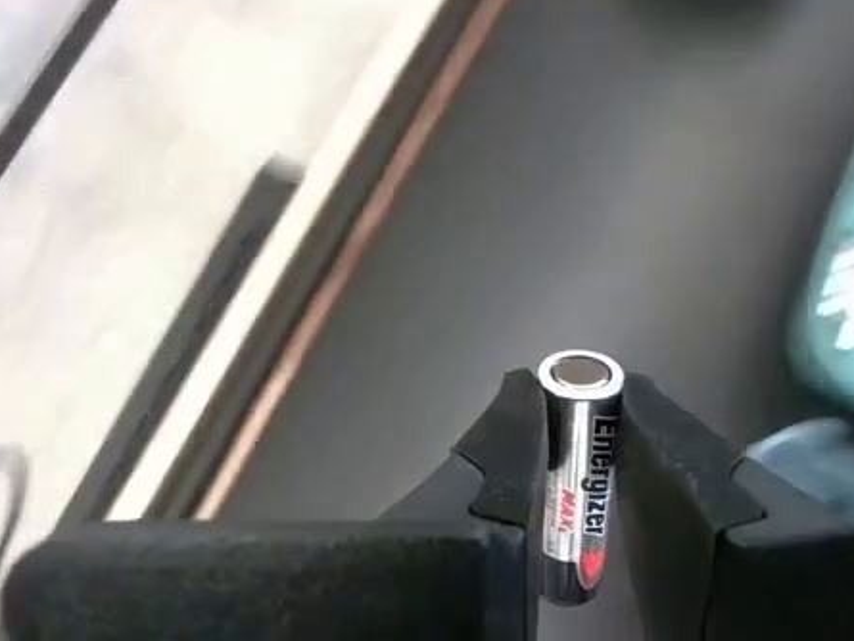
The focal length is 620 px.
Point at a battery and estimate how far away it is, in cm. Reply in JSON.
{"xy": [578, 373], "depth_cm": 10.4}
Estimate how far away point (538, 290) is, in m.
0.344
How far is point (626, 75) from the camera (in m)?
0.372
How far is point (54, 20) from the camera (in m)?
1.545
